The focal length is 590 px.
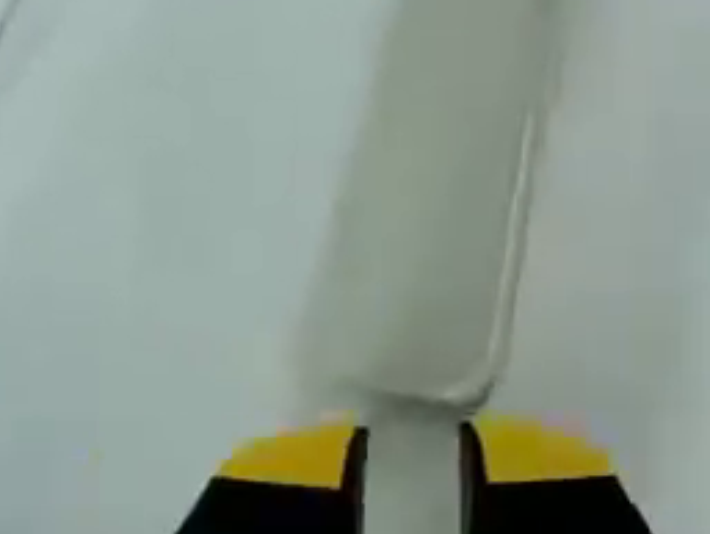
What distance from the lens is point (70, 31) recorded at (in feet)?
0.831

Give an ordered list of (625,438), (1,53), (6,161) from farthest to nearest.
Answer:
1. (1,53)
2. (6,161)
3. (625,438)

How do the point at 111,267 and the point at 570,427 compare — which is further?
the point at 111,267

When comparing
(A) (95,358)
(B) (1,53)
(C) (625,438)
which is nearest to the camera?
(C) (625,438)

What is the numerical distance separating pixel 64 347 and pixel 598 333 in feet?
0.626

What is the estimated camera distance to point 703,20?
0.642 ft

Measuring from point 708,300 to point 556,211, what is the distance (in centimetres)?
6.1

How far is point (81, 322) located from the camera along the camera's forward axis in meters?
0.208

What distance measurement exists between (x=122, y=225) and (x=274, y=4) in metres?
0.113

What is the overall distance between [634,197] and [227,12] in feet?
0.607

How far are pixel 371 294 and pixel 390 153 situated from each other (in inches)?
2.01

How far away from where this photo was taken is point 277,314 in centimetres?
19.6

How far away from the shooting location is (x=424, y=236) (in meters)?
0.191

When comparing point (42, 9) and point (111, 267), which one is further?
point (42, 9)

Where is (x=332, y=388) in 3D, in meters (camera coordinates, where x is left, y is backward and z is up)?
(0.008, -0.186, -0.039)

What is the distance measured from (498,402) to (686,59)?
15.0cm

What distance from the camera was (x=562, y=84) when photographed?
0.198 m

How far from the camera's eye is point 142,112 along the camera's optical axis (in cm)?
22.9

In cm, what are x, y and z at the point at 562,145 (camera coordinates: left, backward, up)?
(-7.2, -19.2, 4.1)

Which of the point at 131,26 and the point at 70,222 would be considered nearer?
the point at 70,222

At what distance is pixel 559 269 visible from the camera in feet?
0.594

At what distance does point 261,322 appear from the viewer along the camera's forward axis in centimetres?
19.6

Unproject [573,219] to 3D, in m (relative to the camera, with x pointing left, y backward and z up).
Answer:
(-0.072, -0.185, 0.014)
